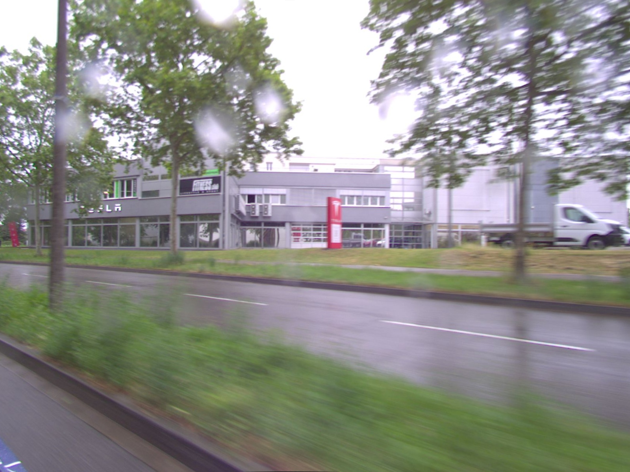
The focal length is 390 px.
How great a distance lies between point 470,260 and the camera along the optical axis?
17.1m

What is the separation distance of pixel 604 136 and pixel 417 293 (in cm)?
723

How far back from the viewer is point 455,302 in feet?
29.8

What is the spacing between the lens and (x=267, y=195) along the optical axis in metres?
42.4

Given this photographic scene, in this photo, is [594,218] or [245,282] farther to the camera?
[594,218]

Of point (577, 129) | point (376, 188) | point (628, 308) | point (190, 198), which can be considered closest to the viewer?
point (628, 308)

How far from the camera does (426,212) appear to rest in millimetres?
44806

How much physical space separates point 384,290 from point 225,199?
23916 millimetres

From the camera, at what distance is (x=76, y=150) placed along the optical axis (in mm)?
24432

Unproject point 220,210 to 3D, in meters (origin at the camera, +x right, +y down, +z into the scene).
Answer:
(-7.81, -2.07, 31.99)

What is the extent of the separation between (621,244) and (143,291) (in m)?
19.1

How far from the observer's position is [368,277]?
39.6ft

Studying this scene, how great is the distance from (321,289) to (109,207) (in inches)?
1312

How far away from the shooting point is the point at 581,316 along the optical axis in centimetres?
798

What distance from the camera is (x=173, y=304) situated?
62.3 ft

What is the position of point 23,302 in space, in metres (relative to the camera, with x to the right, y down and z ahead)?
(-5.62, 1.24, 7.26)

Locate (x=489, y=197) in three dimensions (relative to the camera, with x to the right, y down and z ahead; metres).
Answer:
(19.43, -4.21, 45.09)

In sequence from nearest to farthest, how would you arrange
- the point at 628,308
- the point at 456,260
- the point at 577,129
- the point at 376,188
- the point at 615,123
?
the point at 628,308, the point at 615,123, the point at 577,129, the point at 456,260, the point at 376,188

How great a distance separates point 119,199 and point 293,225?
17.9 m

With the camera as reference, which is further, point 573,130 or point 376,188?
point 376,188

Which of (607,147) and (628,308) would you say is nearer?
(628,308)

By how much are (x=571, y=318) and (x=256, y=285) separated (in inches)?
337

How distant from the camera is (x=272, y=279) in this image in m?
13.1
